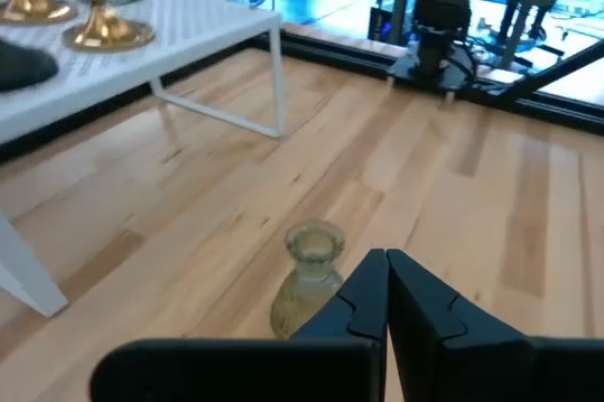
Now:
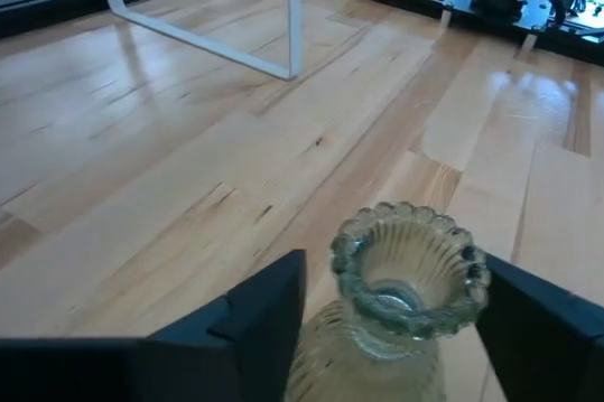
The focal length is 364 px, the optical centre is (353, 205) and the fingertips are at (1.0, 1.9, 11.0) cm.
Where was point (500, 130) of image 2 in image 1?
[416, 163]
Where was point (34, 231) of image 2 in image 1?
[140, 238]
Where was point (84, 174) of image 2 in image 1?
[159, 208]
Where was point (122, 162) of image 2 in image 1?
[179, 201]
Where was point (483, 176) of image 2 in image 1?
[398, 195]
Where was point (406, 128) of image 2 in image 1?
[353, 166]
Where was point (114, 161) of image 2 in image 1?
[174, 200]
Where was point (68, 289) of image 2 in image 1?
[163, 268]
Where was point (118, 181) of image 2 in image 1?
[179, 212]
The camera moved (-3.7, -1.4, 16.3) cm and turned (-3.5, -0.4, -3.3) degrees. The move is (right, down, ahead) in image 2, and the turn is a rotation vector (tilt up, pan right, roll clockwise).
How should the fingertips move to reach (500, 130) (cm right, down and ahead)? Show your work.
Match in image 1: (416, 163)
Lens distortion: small
Corrected for the turn = (416, 163) rotated by (3.5, 0.4, 3.3) degrees = (422, 144)
Shift in x = 422 − 500 = -78 px
Pixels from centre = 422 − 353 = 69 px
Depth = (focal length × move right − pixels from centre × move ahead) / shift = (364 × (-3.7) − 69 × 16.3) / (-78) = (-1346.8 − 1124.7) / (-78) = -2471.5 / (-78) = 31.7 cm
Right of the camera = (x − centre x) × depth / focal length = (500 − 353) × 31.7 / 364 = 12.8 cm
Down from the camera = (y − centre y) × depth / focal length = (130 − 205) × 31.7 / 364 = -6.5 cm
Offset = (right, down, depth) − fingertips = (12.8, -6.5, 31.7) − (1.0, 1.9, 11.0) = (11.8, -8.4, 20.7) cm
Would the fingertips close on that exact spot? no
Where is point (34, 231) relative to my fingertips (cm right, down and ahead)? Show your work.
Match in image 1: (140, 238)
Lens distortion: small
Corrected for the turn = (140, 238) rotated by (3.5, 0.4, 3.3) degrees = (143, 203)
Shift in x = 143 − 34 = 109 px
Pixels from centre = 143 − 353 = -210 px
Depth = (focal length × move right − pixels from centre × move ahead) / shift = (364 × (-3.7) − (-210) × 16.3) / 109 = (-1346.8 − (-3423)) / 109 = 2076.2 / 109 = 19.0 cm
Right of the camera ≈ -16.9 cm
Down from the camera ≈ 1.4 cm
Offset = (right, down, depth) − fingertips = (-16.9, 1.4, 19.0) − (1.0, 1.9, 11.0) = (-17.9, -0.5, 8.0) cm
Would the fingertips close on that exact spot? no
